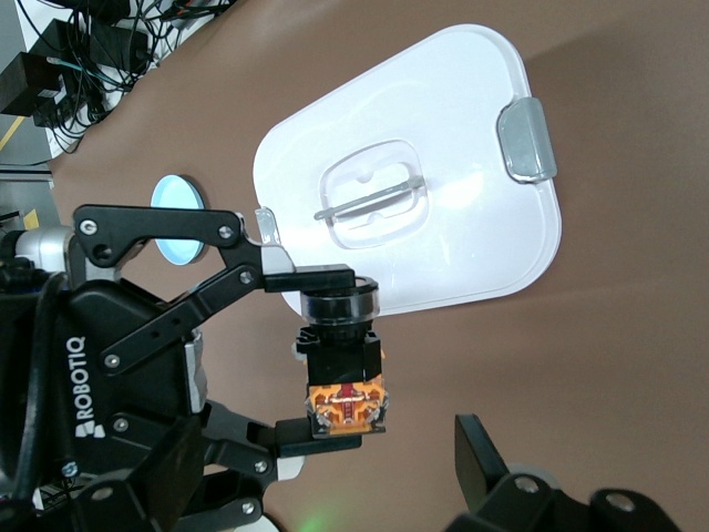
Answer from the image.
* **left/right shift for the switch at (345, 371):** 0.5 centimetres to the right
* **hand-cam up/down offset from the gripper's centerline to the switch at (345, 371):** 0.6 centimetres up
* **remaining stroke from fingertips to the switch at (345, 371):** 4.1 centimetres
